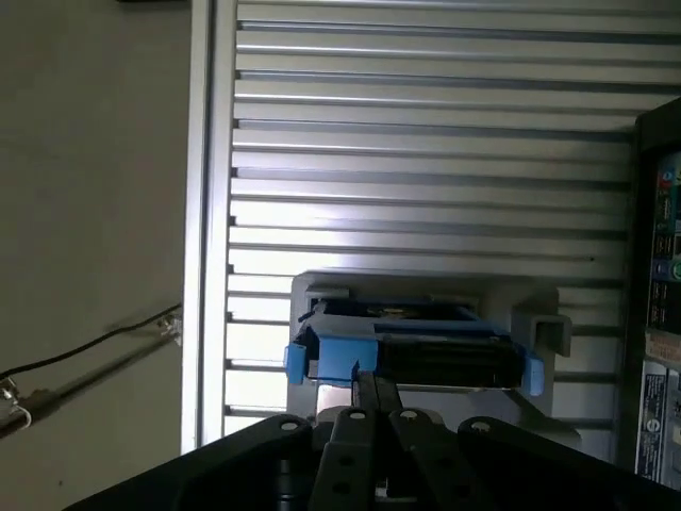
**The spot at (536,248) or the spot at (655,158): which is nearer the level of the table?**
the spot at (536,248)

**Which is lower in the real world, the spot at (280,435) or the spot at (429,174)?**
the spot at (429,174)

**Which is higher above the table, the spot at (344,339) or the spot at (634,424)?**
the spot at (344,339)

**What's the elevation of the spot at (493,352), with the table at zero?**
0.151 m

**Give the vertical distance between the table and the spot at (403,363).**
0.154 m

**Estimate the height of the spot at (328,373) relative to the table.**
0.157 m

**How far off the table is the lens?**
0.344 m

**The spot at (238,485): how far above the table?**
0.258 m

